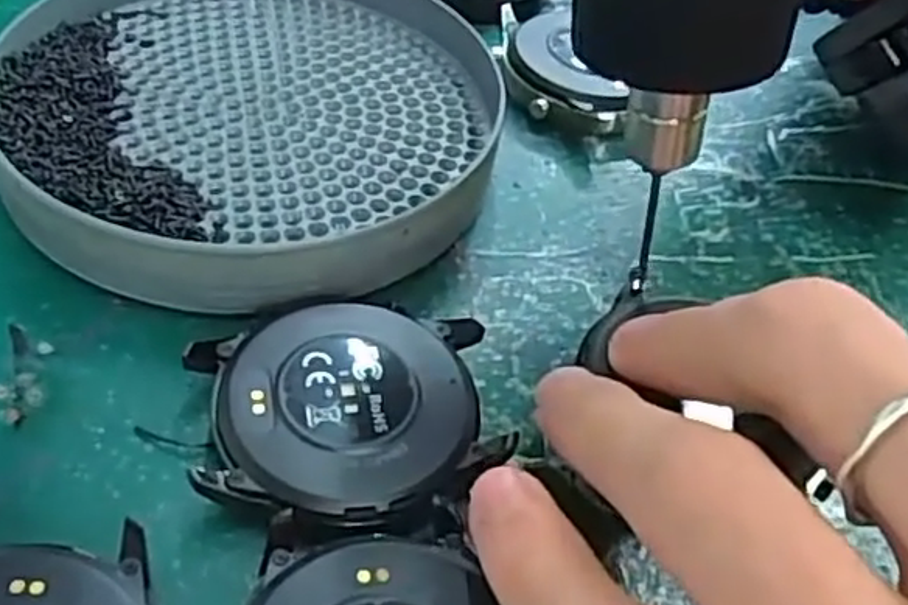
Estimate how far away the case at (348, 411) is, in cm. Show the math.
Edges: (210, 436), (515, 438)
Actual size ≈ 5.3 cm
Size in the image = √((515 − 210)² + (438 − 436)²) = 305 px
Focal length ≈ 920 px
Depth = focal length × actual size ÷ size in the image = 920 × 5.3 ÷ 305 = 16.0 cm
